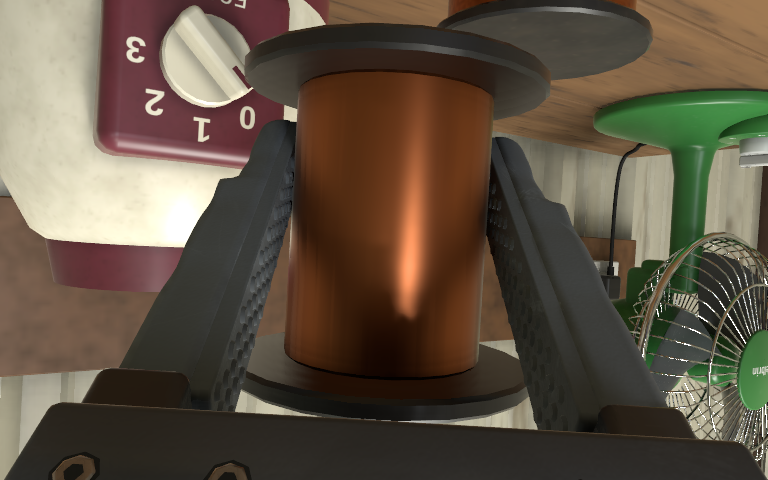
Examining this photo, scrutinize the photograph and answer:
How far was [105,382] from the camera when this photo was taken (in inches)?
2.91

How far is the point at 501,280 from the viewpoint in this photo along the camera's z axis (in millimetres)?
130

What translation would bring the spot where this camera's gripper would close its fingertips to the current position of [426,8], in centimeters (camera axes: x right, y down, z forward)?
(2.7, -13.0, 20.6)

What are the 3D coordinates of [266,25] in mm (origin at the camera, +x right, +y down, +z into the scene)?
(-54, -98, 255)

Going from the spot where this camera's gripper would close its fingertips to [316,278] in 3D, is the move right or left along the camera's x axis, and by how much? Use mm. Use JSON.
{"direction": "left", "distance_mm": 18}

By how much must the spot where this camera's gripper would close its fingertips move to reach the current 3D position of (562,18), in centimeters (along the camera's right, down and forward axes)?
(5.5, -4.5, 1.0)

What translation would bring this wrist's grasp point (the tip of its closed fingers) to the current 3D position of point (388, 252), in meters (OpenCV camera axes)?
(-0.001, 0.028, -0.042)

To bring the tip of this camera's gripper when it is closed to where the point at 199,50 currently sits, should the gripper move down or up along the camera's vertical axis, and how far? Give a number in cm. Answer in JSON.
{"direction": "up", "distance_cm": 5.0}

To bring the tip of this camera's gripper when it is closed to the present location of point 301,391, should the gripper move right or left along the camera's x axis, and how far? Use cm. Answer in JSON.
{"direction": "left", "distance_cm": 1.9}

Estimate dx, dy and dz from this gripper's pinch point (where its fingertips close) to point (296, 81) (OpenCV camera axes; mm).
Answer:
(-24, -14, -26)

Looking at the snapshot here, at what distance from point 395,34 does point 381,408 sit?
0.244 feet

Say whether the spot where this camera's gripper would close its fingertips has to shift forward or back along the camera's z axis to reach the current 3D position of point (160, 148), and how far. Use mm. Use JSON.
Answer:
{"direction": "forward", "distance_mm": 68}

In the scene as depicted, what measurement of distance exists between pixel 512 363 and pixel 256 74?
3.93 inches

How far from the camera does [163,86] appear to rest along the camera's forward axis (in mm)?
232

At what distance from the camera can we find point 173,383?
0.246ft

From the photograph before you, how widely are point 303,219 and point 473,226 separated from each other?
0.135 ft

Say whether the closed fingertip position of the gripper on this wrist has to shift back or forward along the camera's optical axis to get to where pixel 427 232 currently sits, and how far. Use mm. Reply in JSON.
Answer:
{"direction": "back", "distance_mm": 41}

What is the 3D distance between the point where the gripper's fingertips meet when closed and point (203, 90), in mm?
109

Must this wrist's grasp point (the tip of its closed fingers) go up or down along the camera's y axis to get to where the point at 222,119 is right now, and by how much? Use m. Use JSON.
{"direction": "up", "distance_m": 0.028}

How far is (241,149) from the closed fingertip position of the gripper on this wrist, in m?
0.109
